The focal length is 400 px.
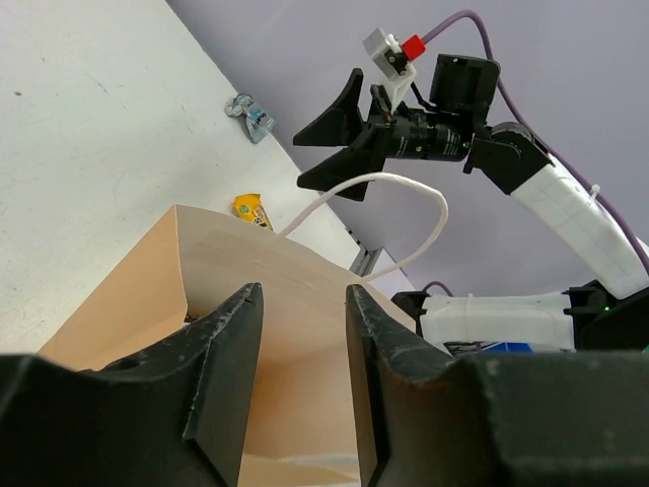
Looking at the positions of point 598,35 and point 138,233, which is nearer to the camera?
point 138,233

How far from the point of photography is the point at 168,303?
0.186 metres

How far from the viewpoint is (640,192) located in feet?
2.198

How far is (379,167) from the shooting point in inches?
17.47

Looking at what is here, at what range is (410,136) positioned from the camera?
0.444 m

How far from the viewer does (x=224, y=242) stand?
259mm

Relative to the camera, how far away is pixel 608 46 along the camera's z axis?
23.25 inches

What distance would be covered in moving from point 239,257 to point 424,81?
587 millimetres

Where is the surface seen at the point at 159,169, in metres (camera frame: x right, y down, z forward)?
(-0.219, -0.108, 0.553)

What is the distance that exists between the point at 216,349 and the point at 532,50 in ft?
2.406

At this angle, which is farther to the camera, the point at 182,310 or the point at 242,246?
the point at 242,246

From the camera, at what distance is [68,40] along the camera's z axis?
53.8cm

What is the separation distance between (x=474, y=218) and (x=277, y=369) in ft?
1.879

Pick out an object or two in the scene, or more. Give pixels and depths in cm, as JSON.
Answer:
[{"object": "bag wall", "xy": [142, 303], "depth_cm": 20.4}, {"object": "small silvery wrapper", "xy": [247, 114], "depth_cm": 73.0}]

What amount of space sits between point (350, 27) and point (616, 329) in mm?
621

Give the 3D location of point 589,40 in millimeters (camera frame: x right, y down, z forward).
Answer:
(412, -313, 595)

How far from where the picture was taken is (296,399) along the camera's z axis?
1.178ft

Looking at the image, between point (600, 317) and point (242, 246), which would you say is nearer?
point (242, 246)
